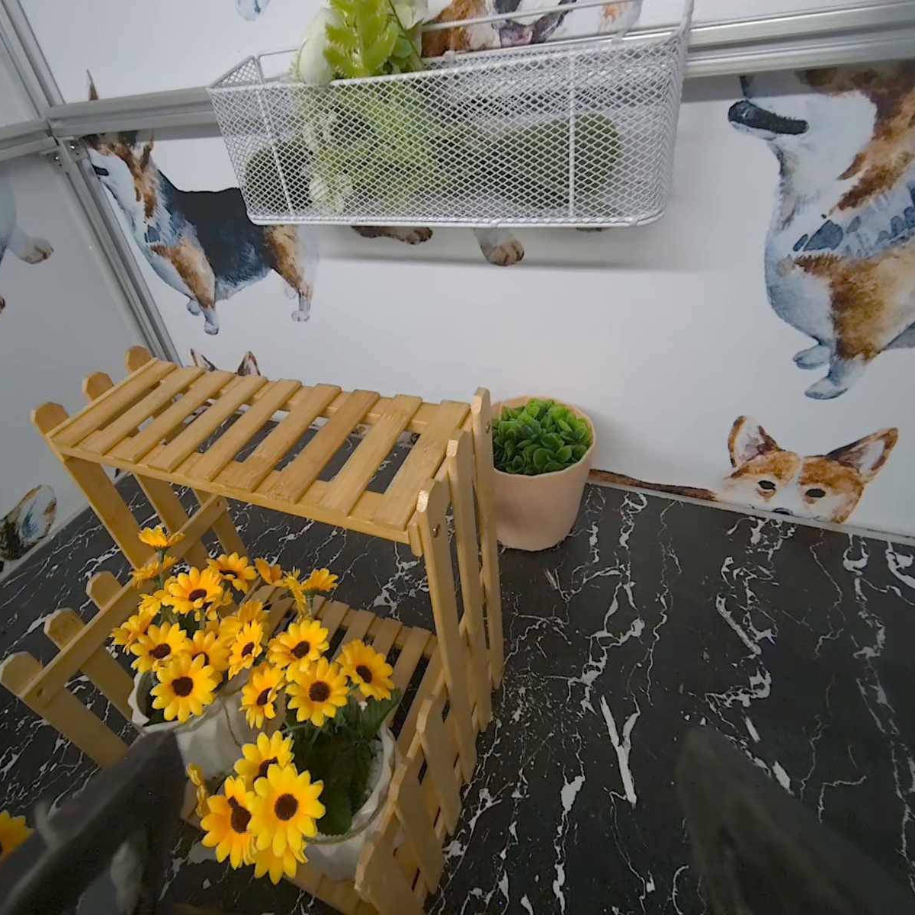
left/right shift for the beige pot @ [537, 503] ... 0.10 metres right.
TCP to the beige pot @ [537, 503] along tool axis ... 0.39 metres.
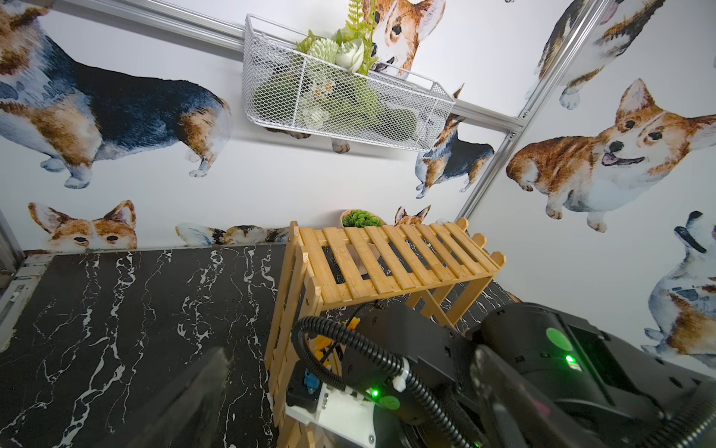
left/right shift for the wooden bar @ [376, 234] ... 0.03 metres right.
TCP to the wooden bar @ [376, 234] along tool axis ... 0.22 metres.
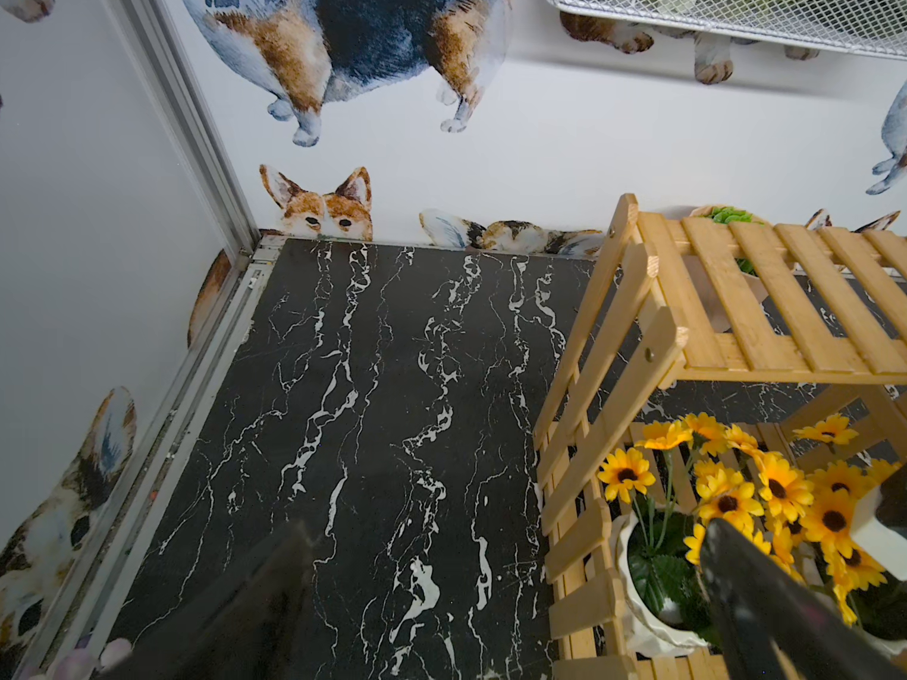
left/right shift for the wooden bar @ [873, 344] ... 0.17 metres right.
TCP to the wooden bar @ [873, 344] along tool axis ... 0.10 metres.
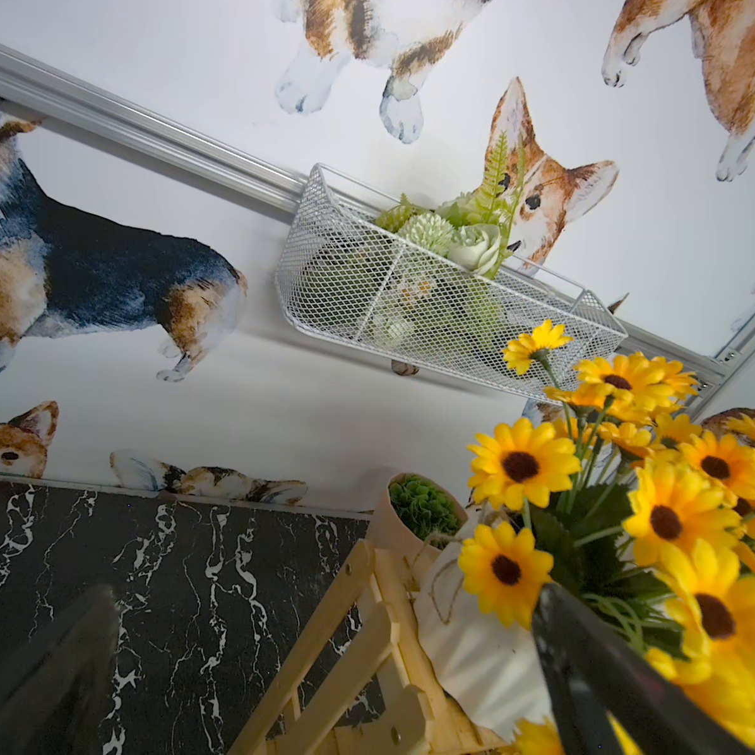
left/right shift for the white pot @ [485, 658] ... 0.07 metres right.
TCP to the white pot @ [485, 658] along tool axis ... 0.06 metres.
